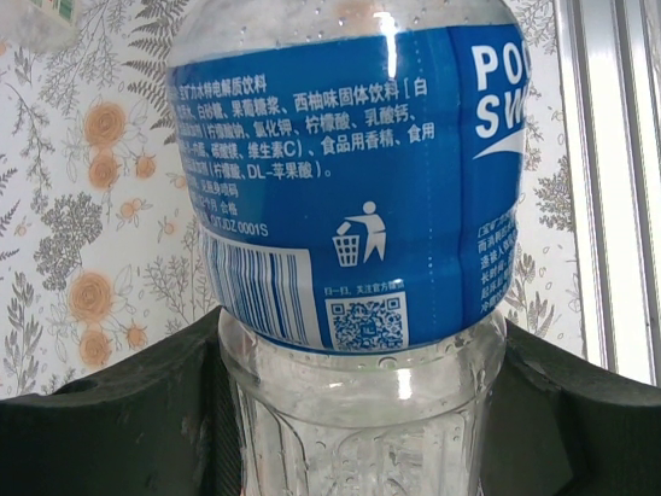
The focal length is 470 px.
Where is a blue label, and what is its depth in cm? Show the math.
Location: (352, 165)
Edges: (344, 39), (382, 348)
Span in the image = sqrt((382 - 344)^2 + (348 - 39)^2) = 311 px
True span: about 4.3 cm
Distance from the camera = focal length * true span / span in the image = 470 * 4.3 / 311 = 6.5 cm
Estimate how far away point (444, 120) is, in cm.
6.1
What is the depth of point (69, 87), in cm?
41.5
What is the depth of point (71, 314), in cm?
38.8
